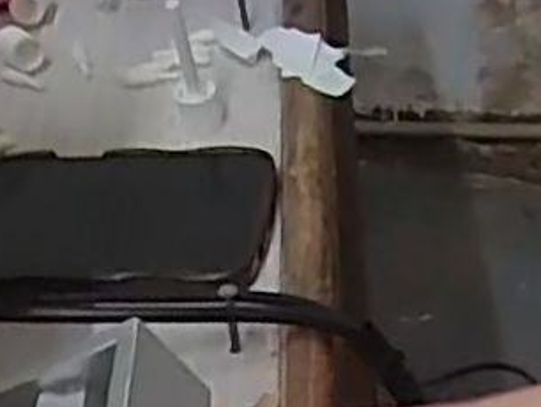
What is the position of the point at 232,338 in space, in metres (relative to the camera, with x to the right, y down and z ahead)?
(-0.014, 0.049, 0.413)

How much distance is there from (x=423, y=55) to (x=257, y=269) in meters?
1.200

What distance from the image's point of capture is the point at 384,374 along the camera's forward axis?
421 millimetres

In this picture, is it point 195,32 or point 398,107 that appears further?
point 398,107

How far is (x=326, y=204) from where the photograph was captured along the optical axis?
0.467 meters

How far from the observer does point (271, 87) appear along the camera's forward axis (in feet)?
1.776

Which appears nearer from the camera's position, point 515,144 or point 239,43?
point 239,43

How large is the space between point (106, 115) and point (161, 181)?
0.054 m

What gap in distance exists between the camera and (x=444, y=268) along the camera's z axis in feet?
4.720

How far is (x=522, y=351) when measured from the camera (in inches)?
58.68

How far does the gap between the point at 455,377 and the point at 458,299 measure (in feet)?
0.395

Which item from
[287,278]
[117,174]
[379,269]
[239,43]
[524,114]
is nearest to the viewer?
[287,278]

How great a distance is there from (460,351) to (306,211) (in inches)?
41.10

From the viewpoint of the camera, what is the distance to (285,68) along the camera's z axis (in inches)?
21.42

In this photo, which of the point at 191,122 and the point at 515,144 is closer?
the point at 191,122

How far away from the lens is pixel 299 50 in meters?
0.551

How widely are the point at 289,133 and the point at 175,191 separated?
5.6cm

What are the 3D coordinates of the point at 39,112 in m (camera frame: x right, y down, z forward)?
(-0.110, -0.043, 0.553)

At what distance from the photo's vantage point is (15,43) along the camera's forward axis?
58.2cm

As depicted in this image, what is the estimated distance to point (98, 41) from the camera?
0.598 metres

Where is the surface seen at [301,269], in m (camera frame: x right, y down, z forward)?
(0.012, 0.025, 0.432)

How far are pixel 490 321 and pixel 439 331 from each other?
7.5 cm

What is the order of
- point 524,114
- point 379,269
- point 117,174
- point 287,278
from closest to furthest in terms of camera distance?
1. point 287,278
2. point 117,174
3. point 379,269
4. point 524,114
